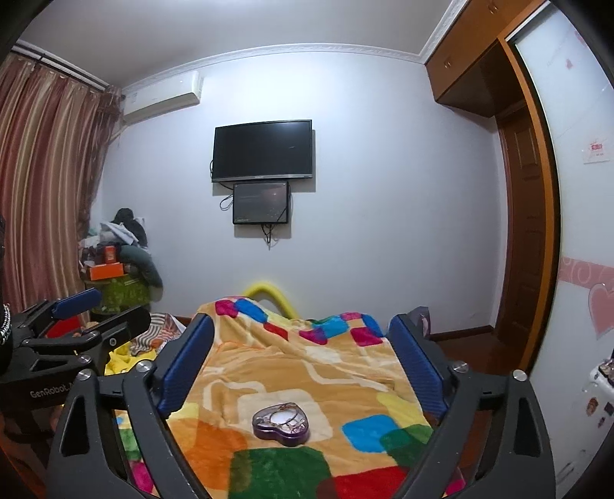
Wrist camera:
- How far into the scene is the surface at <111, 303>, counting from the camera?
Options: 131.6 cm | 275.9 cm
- 131.6 cm
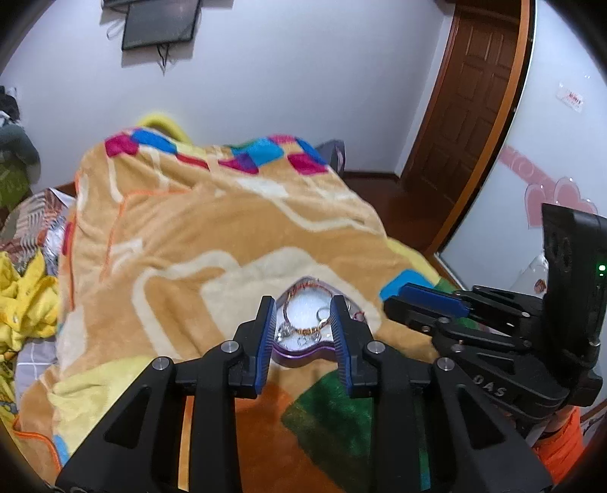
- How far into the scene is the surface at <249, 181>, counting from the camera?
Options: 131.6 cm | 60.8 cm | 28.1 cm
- 60.8 cm
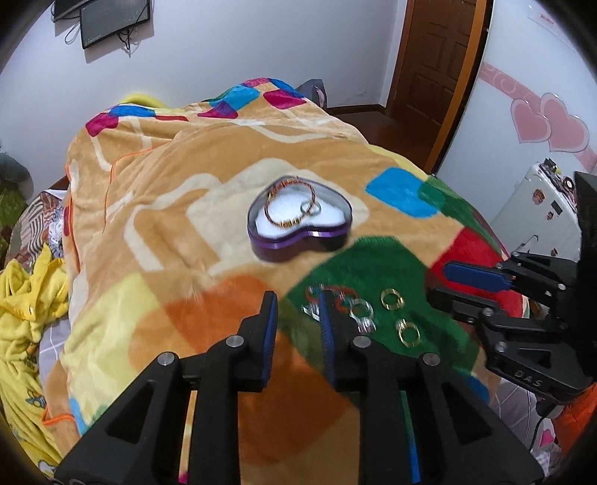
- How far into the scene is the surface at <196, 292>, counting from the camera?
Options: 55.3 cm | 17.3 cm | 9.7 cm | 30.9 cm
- 17.3 cm
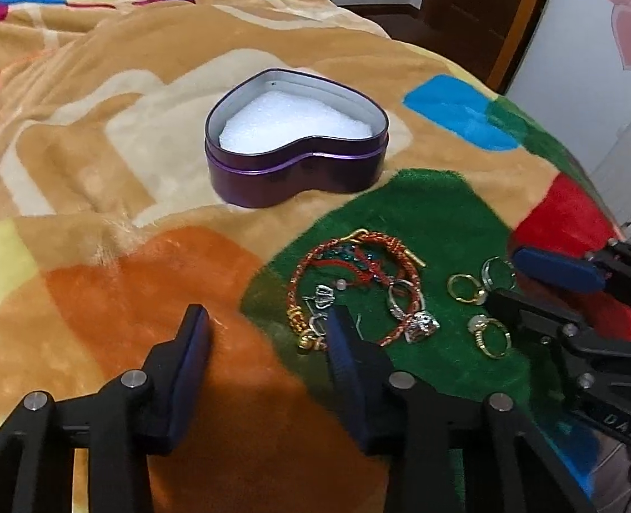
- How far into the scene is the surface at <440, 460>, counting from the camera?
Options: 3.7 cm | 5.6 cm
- 5.6 cm
